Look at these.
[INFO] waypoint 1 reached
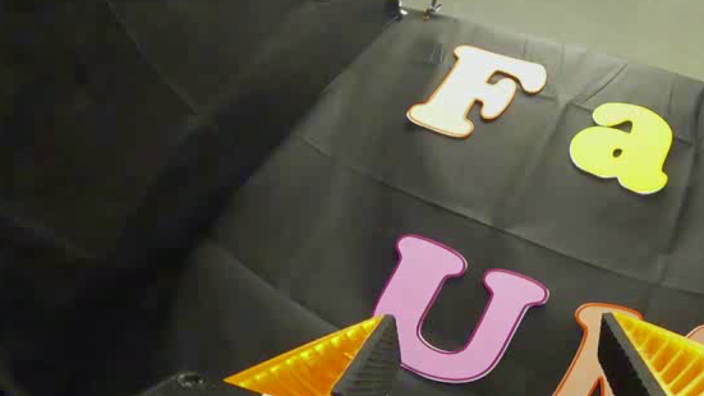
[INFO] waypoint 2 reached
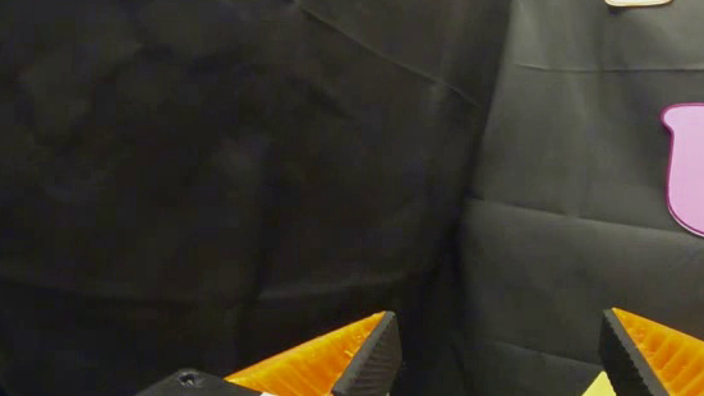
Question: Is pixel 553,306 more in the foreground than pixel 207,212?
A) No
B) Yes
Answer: A

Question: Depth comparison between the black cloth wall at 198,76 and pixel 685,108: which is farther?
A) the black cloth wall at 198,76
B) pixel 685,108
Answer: B

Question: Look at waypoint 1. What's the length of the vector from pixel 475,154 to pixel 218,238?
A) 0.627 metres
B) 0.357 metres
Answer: A

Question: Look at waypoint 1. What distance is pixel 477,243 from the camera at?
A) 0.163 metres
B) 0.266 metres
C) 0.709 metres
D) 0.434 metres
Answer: C

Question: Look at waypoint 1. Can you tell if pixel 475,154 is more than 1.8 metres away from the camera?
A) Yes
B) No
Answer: B

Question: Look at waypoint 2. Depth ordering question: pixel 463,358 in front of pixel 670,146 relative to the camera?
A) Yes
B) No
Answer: B

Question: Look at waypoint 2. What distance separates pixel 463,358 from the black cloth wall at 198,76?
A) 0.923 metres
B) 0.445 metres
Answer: A

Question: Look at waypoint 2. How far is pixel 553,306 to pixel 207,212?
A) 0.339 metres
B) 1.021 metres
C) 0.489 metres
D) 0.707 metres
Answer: D

